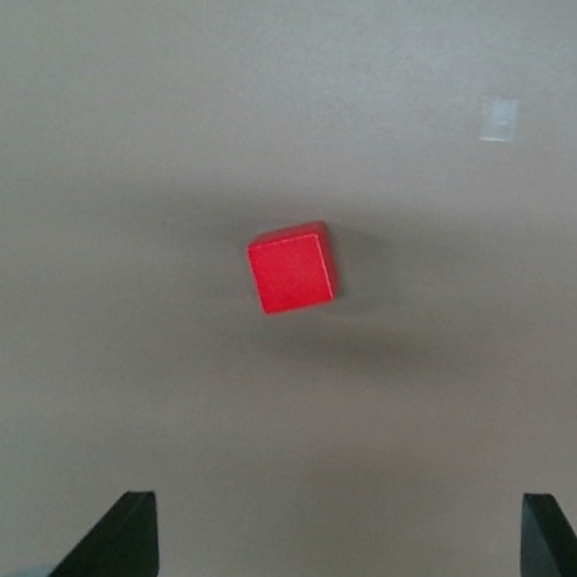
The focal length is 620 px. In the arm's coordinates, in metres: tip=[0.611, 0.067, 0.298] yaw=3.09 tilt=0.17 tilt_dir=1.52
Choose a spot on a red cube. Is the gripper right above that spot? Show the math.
Red cube: pixel (293, 269)
Spot straight below the gripper: (366, 252)
Offset right in the picture: about -0.047 m
Offset up in the picture: about 0.003 m
Picture right, in the arm's axes = (cos(yaw), sin(yaw)) = (cos(3.09), sin(3.09)) = (-0.999, 0.052)
Picture up, in the arm's axes = (-sin(yaw), cos(yaw)) = (-0.052, -0.999)
Move = offset right * picture right + offset up * picture up = -0.047 * (-0.999, 0.052) + 0.003 * (-0.052, -0.999) = (0.047, -0.005) m
Target = tip + move = (0.611, 0.067) + (0.047, -0.005) = (0.658, 0.062) m
Distance to move = sqrt(0.047^2 + (-0.005)^2) = 0.047 m
Lined up (within 0.02 m)? 0.047 >= 0.02, so no
